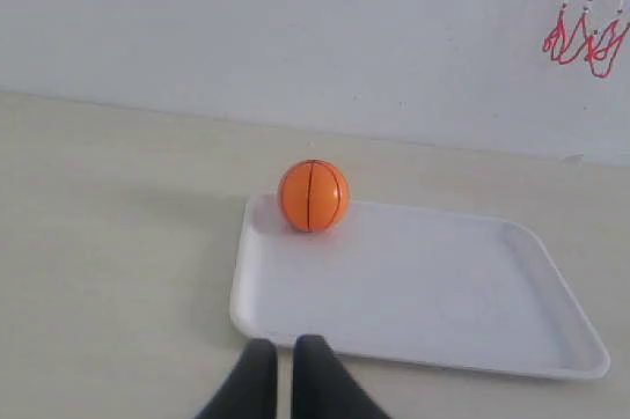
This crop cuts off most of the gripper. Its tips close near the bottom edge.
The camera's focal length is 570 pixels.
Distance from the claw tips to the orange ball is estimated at 14 inches.
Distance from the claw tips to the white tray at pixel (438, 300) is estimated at 13 inches.
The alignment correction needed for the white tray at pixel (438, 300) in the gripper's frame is 5 inches right and 5 inches down.
